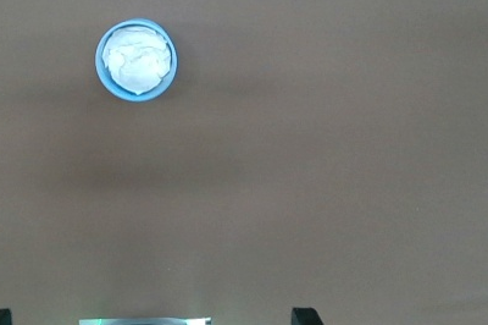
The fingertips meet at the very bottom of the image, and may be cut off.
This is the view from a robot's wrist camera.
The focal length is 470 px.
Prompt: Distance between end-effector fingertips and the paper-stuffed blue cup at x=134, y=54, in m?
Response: 0.361 m.

